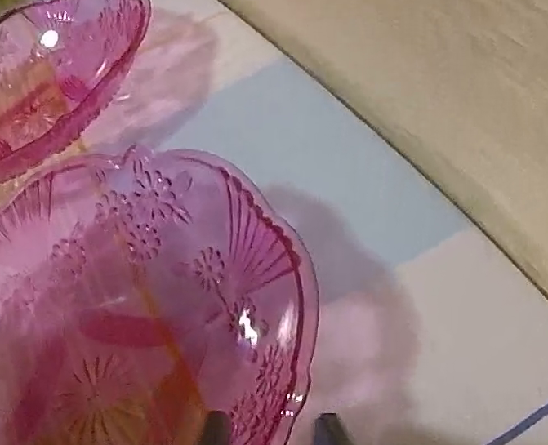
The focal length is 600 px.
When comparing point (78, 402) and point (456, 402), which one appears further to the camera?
point (78, 402)

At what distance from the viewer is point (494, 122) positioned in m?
0.194

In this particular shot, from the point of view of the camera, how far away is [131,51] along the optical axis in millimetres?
302

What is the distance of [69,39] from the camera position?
0.387 m

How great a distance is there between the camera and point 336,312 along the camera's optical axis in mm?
223

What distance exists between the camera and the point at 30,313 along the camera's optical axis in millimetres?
249

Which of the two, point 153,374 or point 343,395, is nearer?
point 343,395

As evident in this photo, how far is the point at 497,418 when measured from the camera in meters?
0.183

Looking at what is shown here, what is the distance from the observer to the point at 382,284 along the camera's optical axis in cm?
22.6

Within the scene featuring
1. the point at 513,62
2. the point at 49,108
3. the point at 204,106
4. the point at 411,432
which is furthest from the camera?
the point at 49,108

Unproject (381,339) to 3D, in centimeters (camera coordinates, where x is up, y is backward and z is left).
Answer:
(-4.1, -21.2, -3.8)

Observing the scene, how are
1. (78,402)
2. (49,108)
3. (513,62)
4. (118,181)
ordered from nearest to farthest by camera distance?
(513,62) < (78,402) < (118,181) < (49,108)

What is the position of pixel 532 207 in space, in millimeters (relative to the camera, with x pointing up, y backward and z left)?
(6, -197, -88)

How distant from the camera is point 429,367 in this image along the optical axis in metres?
0.201

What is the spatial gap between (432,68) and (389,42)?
0.026 meters

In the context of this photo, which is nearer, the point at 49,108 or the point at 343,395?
the point at 343,395

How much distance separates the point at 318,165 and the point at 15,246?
0.457ft

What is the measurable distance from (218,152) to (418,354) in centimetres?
14.3

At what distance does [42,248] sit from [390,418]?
0.164 meters

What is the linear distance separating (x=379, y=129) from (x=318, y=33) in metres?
0.059

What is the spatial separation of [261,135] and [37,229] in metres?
0.114

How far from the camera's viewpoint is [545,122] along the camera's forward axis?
16.8 centimetres

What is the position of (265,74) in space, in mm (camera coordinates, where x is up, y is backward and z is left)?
(80, -324, 4)
